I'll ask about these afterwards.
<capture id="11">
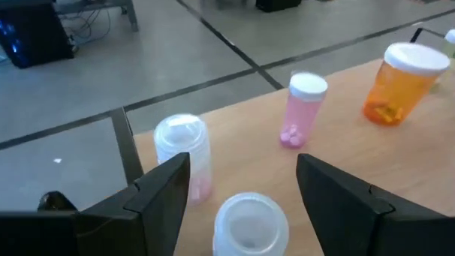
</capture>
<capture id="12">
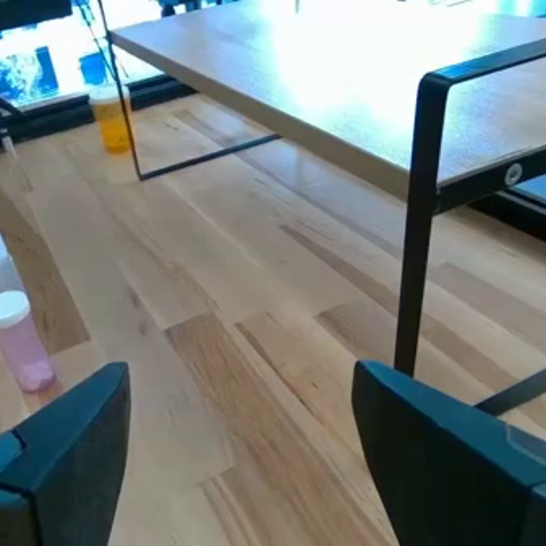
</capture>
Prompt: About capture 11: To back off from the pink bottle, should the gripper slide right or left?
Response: left

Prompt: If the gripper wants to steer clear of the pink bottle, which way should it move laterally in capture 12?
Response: right

